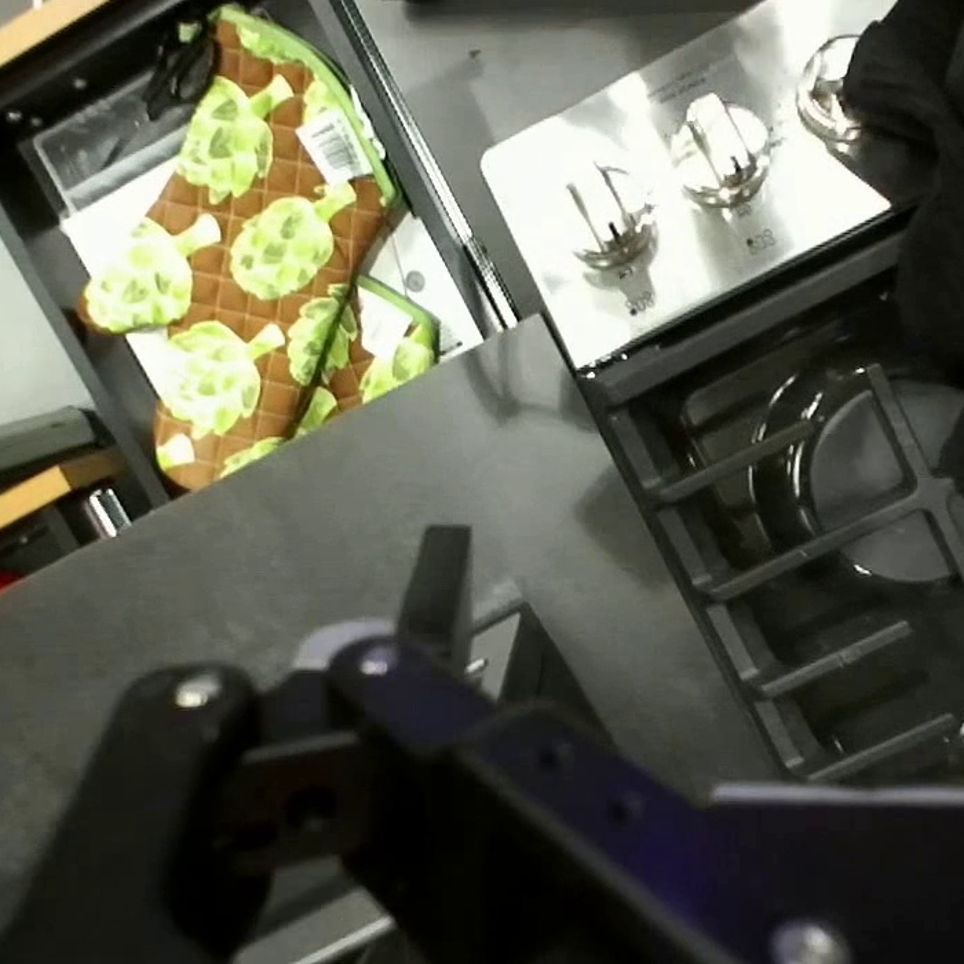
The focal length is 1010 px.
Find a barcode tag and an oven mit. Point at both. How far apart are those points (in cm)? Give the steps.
Barcode tag: at (327, 135), depth ≈ 67.1 cm
Oven mit: at (236, 270), depth ≈ 70.3 cm
Difference in the image plane ≈ 10.9 cm
Depth difference = 70.3 − 67.1 = 3.2 cm
Straight-line distance = √(difference in the image plane² + depth difference²) = √(10.9² + 3.2²) = 11.4 cm
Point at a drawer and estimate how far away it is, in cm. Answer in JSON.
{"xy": [51, 70], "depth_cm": 67.1}
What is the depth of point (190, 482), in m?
0.711
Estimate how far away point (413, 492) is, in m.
0.617
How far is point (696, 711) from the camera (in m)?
0.626
